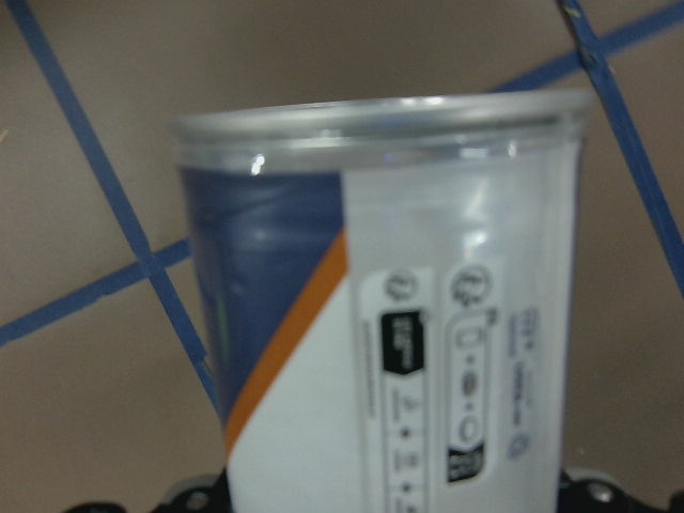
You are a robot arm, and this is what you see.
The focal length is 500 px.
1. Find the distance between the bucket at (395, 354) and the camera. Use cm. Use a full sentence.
From the viewpoint of this photo, the bucket at (395, 354) is 9.3 cm away.
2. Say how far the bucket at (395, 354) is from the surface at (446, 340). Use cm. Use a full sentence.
Taking depth into account, the bucket at (395, 354) and the surface at (446, 340) are 1.4 cm apart.
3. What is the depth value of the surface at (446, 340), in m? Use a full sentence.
The distance between the lens and the surface at (446, 340) is 0.101 m.
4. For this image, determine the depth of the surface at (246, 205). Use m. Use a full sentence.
The camera is separated from the surface at (246, 205) by 0.121 m.
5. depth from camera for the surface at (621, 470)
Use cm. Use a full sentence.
From the lens, the surface at (621, 470) is about 25.0 cm away.
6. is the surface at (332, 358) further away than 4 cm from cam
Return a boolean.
True
